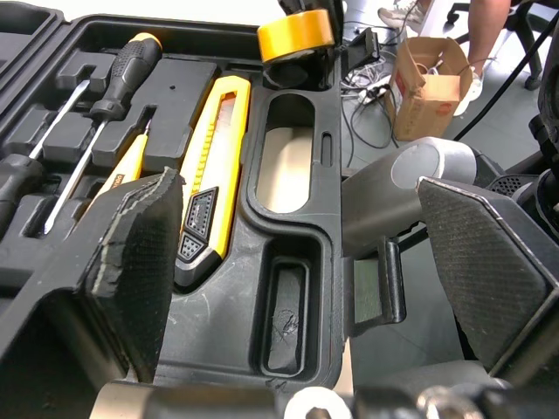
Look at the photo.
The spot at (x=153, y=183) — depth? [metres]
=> 0.084 metres.
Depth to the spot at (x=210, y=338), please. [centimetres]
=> 13.5 centimetres.
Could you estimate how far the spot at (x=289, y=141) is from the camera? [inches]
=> 8.7 inches.
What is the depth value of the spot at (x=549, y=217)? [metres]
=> 0.242 metres.
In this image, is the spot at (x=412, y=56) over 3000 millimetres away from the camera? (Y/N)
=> N.
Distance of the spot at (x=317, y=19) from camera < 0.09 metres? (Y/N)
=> N.
